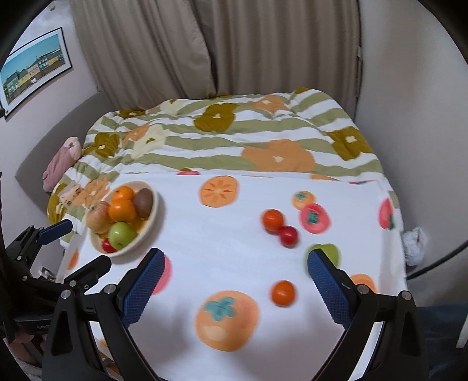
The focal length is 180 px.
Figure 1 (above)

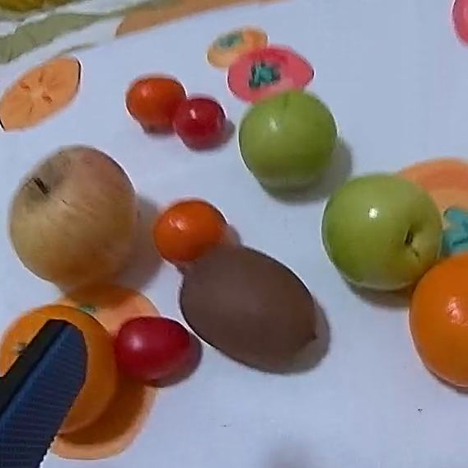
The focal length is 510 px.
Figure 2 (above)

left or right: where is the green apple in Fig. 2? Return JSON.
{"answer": "right"}

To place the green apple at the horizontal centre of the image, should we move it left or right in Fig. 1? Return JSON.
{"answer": "right"}

